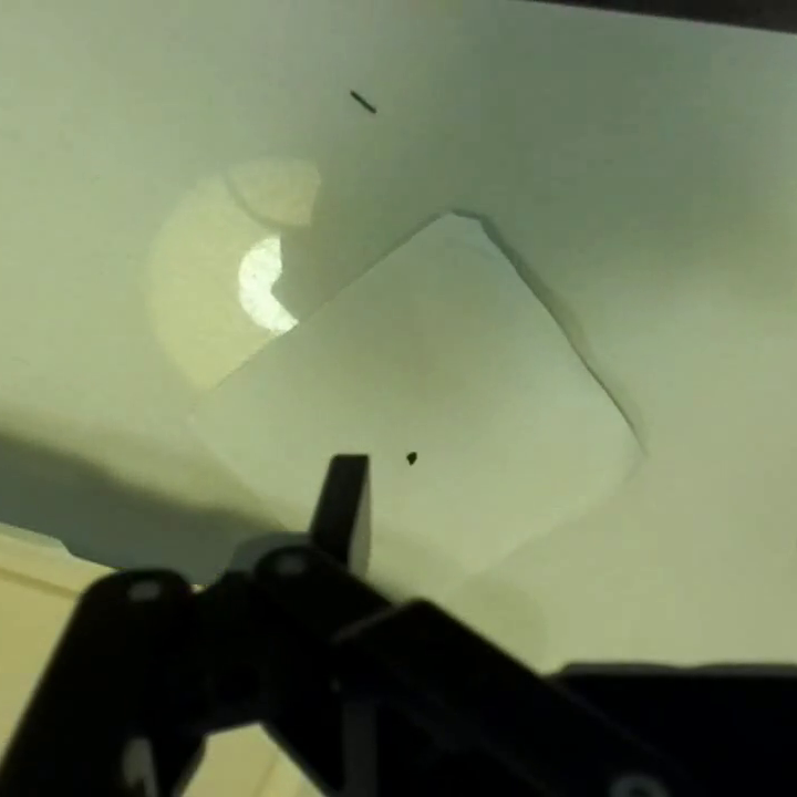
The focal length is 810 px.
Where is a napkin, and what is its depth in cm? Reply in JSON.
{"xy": [427, 375], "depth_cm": 28.6}
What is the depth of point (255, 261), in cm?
26.9
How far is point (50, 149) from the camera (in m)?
0.25
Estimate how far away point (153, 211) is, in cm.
26.1
